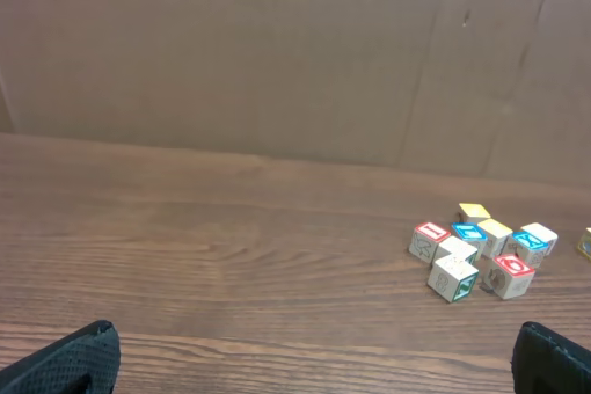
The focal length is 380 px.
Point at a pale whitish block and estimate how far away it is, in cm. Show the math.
Location: (452, 278)
Edges: (433, 264), (471, 291)
Apparent size = √((471 − 433)² + (291 − 264)²) = 47 px
Physical size ≈ 4.5 cm
Distance from the camera = focal length × physical size / apparent size = 380 × 4.5 / 47 = 36.4 cm
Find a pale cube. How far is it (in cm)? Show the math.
Location: (509, 274)
Edges: (489, 262), (526, 289)
Apparent size = √((526 − 489)² + (289 − 262)²) = 46 px
Physical size ≈ 4.3 cm
Distance from the camera = focal length × physical size / apparent size = 380 × 4.3 / 46 = 35.5 cm
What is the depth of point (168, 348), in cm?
28.4
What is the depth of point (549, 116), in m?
0.587
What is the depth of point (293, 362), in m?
0.285
